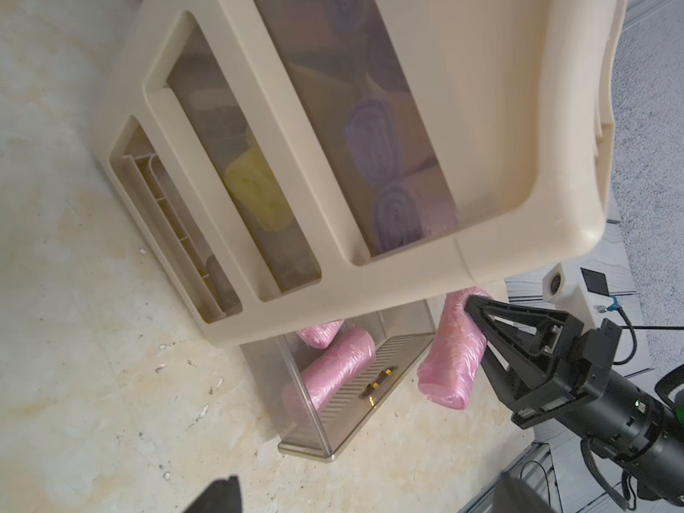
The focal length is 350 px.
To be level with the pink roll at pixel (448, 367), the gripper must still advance 15.6 cm.
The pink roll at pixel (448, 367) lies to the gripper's right.
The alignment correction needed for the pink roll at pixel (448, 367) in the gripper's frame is 7.1 cm to the right and 8.7 cm down.
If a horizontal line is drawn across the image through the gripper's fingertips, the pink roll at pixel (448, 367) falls above it.
